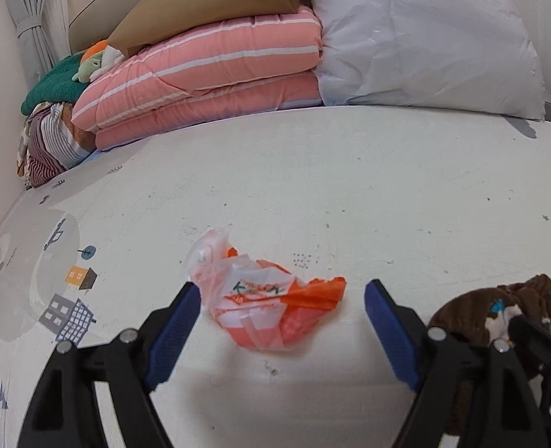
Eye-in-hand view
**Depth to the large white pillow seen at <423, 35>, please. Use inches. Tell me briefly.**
That's 9.3 in.

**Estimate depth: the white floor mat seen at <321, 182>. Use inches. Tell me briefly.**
I'd say 9.9 in.

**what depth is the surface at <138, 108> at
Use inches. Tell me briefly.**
Depth: 16.2 in.

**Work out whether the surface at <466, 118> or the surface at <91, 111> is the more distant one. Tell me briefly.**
My answer is the surface at <91, 111>.

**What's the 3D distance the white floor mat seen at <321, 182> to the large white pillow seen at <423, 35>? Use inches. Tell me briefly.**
I get 11.2 in.

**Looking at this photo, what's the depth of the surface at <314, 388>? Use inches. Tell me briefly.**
5.0 in from the camera.

